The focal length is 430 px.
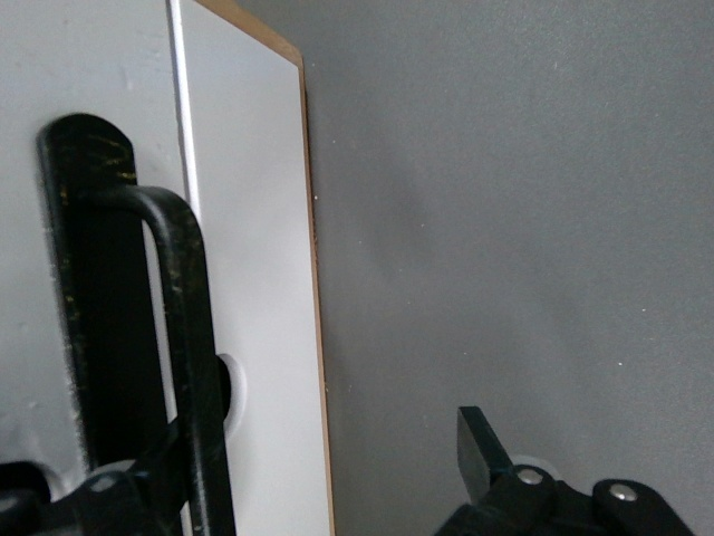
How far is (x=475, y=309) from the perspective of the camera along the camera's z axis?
0.841 ft

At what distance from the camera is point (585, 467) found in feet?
0.82

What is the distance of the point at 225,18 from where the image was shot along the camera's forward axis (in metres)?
0.19

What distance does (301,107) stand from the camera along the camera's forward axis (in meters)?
0.26

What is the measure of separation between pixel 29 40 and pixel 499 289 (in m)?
0.23

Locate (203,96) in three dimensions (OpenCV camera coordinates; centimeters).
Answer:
(-6.3, -7.1, 17.3)

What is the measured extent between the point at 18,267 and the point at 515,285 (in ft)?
0.73

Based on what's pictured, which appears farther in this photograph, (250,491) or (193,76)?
(250,491)

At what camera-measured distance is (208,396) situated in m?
0.13

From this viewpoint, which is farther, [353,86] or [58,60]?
[353,86]

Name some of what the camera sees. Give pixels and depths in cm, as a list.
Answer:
- black handle (183, 367): 11.9 cm
- white panel (251, 279): 20.6 cm

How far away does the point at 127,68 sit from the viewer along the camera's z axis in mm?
139

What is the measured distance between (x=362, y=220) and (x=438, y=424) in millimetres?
138

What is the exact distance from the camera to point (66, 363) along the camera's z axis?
0.394ft

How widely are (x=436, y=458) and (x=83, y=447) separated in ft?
0.70

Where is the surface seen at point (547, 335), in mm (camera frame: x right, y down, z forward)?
(107, 36, 246)

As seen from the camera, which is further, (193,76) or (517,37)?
(517,37)

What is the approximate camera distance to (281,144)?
0.24 meters
